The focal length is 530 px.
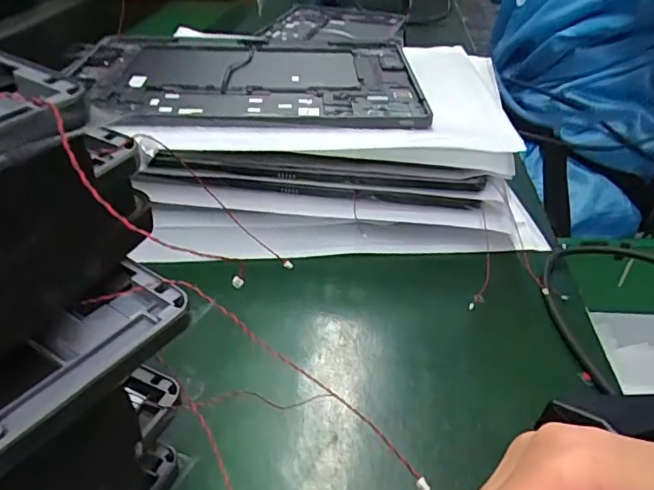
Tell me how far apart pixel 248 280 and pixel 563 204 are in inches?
21.86

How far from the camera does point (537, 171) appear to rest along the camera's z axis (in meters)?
0.692

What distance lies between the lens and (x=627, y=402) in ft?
0.732

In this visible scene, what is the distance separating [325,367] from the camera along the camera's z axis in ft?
0.908

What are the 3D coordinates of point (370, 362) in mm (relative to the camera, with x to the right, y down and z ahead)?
(23, 62, 280)

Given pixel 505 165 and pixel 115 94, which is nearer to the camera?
pixel 505 165

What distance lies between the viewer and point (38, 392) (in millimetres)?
130

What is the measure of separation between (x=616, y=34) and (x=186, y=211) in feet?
1.674

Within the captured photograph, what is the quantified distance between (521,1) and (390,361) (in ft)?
1.886

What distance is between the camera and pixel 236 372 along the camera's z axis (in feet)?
0.889

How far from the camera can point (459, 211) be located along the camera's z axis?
1.139 feet

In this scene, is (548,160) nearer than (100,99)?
No

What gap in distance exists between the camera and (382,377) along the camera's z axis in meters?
0.271

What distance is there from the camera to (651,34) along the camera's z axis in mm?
553

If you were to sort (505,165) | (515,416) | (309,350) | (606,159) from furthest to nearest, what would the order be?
(606,159) > (505,165) > (309,350) > (515,416)

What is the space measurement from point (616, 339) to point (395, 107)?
0.514m

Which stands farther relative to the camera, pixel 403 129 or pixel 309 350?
pixel 403 129

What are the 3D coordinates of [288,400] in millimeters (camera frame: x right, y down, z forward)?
(-18, 75, 257)

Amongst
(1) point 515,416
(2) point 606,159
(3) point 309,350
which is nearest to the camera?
(1) point 515,416

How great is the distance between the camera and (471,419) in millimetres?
252

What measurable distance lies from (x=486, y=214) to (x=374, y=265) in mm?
81

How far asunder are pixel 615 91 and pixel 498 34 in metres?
0.187

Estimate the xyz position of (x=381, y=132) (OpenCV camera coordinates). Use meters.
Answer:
(0.035, -0.072, 0.338)
